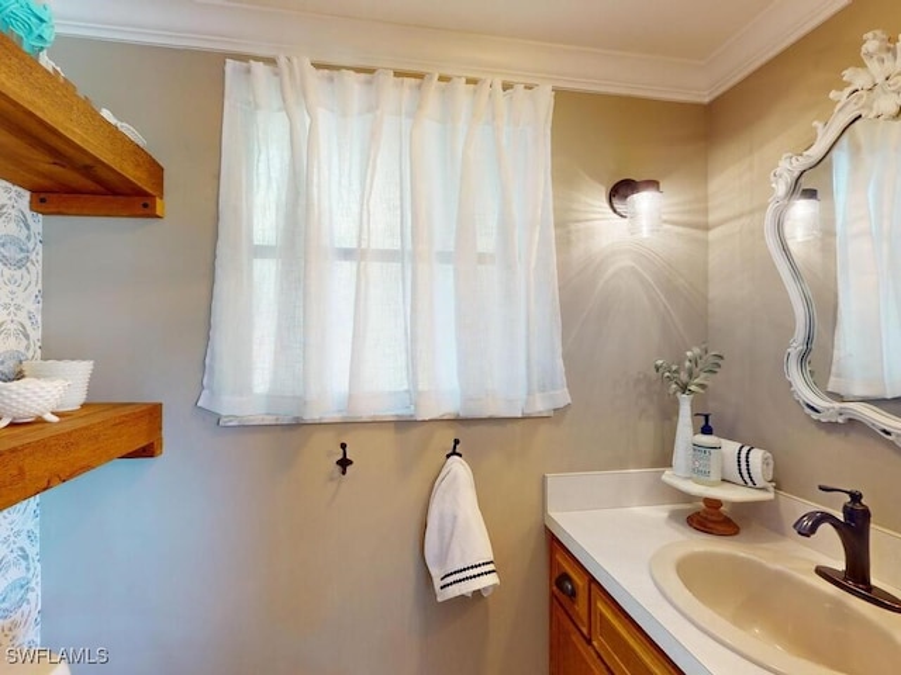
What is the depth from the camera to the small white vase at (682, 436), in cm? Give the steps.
Edges: (687, 394), (680, 477)
Real size across the line of sight ≈ 26.8 cm
Size in the image = √((687 - 680)² + (477 - 394)²) = 83 px
Focal length ≈ 450 px
Depth = focal length × real size / size in the image = 450 × 26.8 / 83 = 145.3 cm
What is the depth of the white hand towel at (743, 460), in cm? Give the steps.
Edges: (722, 463), (774, 463)
Real size across the line of sight ≈ 15.5 cm
Size in the image = 774 - 722 = 52 px
Depth = focal length × real size / size in the image = 450 × 15.5 / 52 = 134.1 cm
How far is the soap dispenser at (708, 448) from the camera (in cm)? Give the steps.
Edges: (708, 412), (706, 484)
Real size across the line of sight ≈ 21.9 cm
Size in the image = √((708 - 706)² + (484 - 412)²) = 72 px
Depth = focal length × real size / size in the image = 450 × 21.9 / 72 = 136.9 cm
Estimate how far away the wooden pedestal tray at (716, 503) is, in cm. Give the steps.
Edges: (660, 478), (775, 496)
Real size across the line of sight ≈ 34.8 cm
Size in the image = √((775 - 660)² + (496 - 478)²) = 116 px
Depth = focal length × real size / size in the image = 450 × 34.8 / 116 = 135.0 cm
